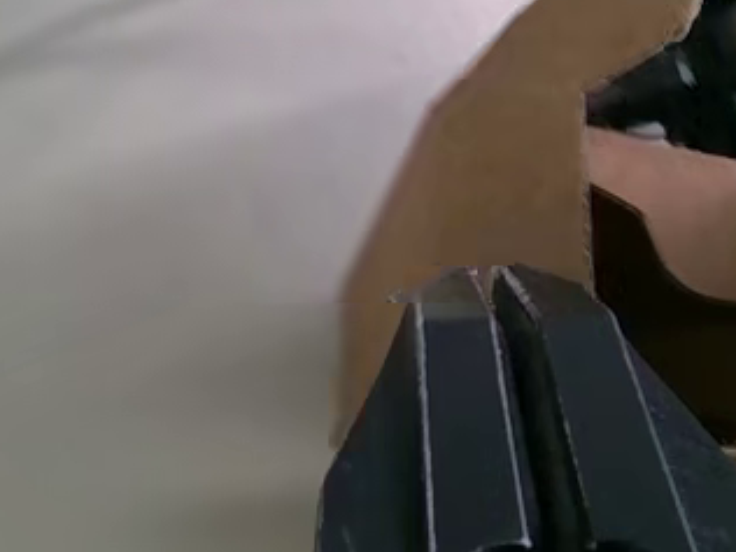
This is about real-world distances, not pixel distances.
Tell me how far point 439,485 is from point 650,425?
16mm

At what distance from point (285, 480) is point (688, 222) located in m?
0.088

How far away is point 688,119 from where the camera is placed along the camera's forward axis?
7.87 inches

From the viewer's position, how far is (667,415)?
6.7cm

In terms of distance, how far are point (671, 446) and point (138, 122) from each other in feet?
0.561

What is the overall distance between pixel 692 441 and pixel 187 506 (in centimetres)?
12.0

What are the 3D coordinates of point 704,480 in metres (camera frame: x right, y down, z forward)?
(0.023, 0.014, 0.063)

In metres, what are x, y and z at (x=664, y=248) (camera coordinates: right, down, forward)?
(0.040, -0.004, 0.124)

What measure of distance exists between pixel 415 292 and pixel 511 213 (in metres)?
0.031

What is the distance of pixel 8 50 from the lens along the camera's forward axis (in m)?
0.216

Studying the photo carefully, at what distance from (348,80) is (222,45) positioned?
3.2 centimetres

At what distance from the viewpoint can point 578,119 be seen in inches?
4.38

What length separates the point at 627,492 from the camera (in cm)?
6.1

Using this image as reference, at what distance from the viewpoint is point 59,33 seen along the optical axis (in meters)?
0.221

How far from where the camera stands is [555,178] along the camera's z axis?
4.35 inches

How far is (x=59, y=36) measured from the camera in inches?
8.69

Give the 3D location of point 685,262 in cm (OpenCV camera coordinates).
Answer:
(4.3, -0.2, 12.4)

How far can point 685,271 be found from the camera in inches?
4.85
